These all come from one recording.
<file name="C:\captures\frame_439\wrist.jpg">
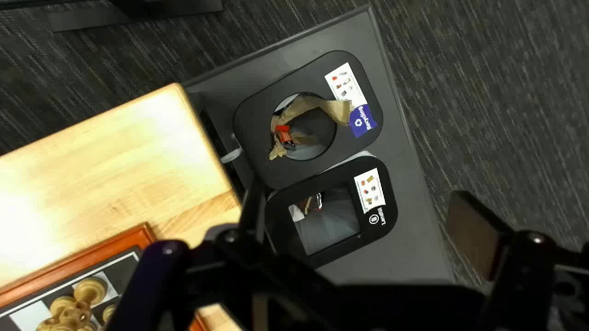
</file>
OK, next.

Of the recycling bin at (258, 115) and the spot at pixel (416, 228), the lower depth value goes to the recycling bin at (258, 115).
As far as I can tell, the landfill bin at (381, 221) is 109 centimetres from the camera.
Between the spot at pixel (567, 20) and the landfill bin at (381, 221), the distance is 157 centimetres.
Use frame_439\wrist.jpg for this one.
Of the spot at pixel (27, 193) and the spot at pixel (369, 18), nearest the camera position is the spot at pixel (27, 193).
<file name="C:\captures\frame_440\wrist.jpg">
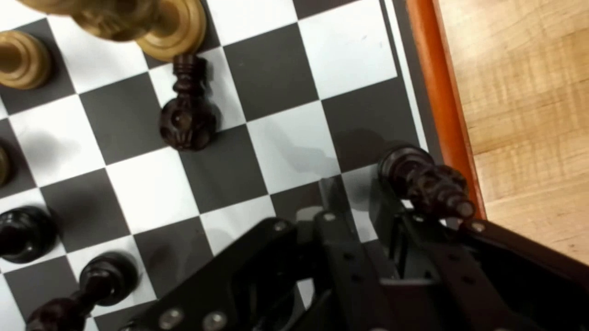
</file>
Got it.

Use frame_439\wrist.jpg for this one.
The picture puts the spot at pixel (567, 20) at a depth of 172 centimetres.
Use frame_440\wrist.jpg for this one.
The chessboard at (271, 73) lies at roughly 17 centimetres from the camera.
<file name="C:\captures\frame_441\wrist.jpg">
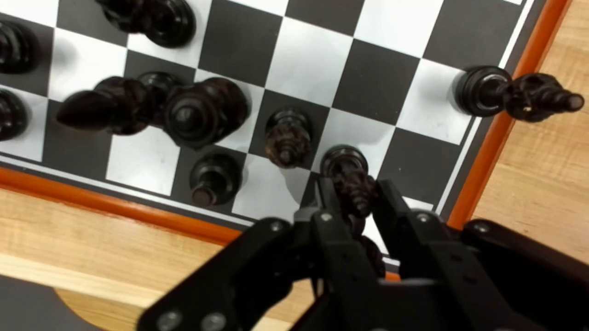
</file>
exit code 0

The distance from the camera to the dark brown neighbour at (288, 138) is 15 centimetres.
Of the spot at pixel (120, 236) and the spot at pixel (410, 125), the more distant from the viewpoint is the spot at pixel (120, 236).
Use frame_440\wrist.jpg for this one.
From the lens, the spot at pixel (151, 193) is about 18 centimetres away.
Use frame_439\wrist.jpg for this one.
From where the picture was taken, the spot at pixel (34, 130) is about 133 centimetres away.
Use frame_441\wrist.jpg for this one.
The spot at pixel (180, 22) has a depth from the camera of 18 centimetres.
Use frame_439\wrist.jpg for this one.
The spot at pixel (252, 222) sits 13 centimetres from the camera.
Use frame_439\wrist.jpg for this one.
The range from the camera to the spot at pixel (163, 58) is 137 centimetres.
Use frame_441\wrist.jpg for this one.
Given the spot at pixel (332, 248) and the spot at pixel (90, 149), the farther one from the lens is the spot at pixel (90, 149).
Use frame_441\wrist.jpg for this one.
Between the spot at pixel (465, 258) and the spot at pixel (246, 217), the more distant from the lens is the spot at pixel (246, 217).
